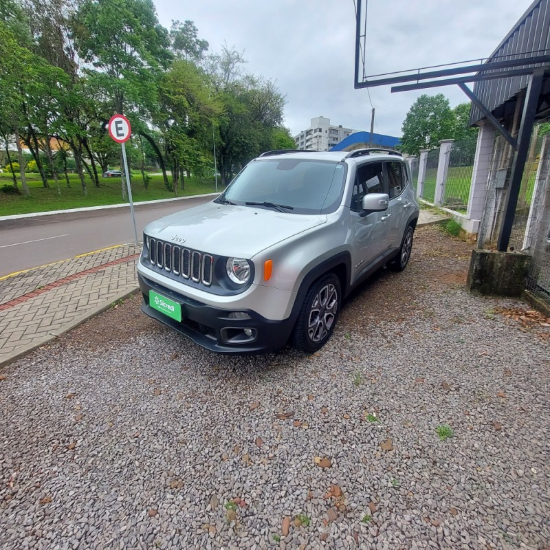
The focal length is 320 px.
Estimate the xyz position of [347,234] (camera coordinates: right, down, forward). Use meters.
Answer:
(0.74, -0.41, 3.22)

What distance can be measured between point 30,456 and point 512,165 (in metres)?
6.19

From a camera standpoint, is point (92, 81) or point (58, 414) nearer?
point (58, 414)

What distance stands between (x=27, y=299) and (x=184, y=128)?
2674 cm

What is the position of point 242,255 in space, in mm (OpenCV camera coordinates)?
(-245, -147, 2373)

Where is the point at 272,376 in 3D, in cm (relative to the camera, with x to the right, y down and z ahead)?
(-2, 91, 282)

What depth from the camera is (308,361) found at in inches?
119

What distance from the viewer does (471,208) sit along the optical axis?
25.7 ft

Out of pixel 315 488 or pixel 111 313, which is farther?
pixel 111 313

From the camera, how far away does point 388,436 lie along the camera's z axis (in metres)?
2.19

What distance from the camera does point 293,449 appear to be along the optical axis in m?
2.11

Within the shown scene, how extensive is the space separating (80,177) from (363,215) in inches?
969

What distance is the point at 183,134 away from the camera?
87.2ft

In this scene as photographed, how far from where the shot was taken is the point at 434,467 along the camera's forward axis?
1.96 metres

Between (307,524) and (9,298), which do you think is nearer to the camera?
(307,524)

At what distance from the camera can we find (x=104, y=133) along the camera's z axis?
22.9m

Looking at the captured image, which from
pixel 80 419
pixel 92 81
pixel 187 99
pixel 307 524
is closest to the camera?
pixel 307 524

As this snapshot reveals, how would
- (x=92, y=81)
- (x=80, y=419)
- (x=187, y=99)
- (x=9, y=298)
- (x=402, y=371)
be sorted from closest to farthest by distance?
(x=80, y=419) < (x=402, y=371) < (x=9, y=298) < (x=92, y=81) < (x=187, y=99)

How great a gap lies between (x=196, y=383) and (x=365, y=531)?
1.64 meters

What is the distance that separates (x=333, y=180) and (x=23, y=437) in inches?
136

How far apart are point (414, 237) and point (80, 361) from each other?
7.83 metres

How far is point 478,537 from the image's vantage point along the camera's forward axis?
159 cm

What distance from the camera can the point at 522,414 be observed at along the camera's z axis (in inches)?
92.4
